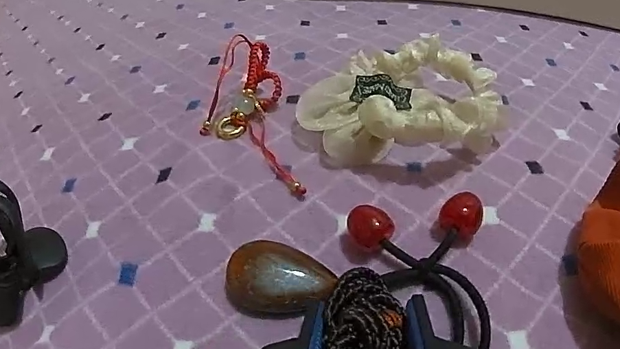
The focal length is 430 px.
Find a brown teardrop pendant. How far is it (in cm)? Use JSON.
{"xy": [270, 278], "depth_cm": 12.8}
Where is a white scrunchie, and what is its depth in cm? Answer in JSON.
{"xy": [358, 132], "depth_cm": 16.9}
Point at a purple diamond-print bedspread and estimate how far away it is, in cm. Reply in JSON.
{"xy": [64, 77], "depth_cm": 23.4}
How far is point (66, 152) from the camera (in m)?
0.18
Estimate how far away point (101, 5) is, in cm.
32.4
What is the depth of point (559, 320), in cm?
12.8
